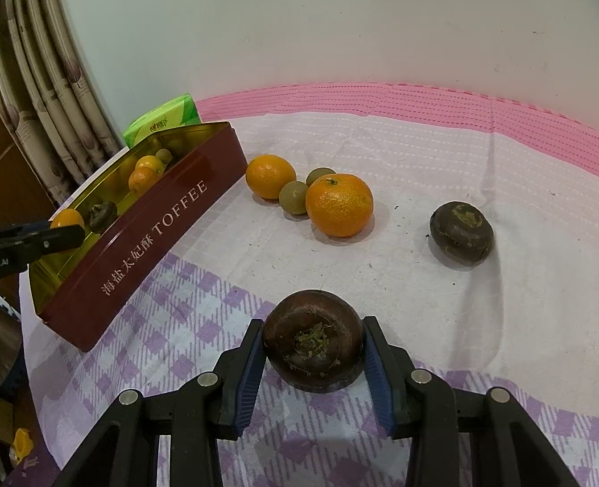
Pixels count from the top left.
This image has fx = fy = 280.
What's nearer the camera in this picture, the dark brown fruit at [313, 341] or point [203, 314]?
The dark brown fruit at [313, 341]
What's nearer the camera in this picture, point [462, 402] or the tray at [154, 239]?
Point [462, 402]
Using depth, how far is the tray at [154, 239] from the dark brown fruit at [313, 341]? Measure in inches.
6.1 in
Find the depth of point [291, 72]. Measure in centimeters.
45.1 cm
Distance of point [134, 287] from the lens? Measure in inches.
7.1 in
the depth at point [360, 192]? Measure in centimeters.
15.5 cm
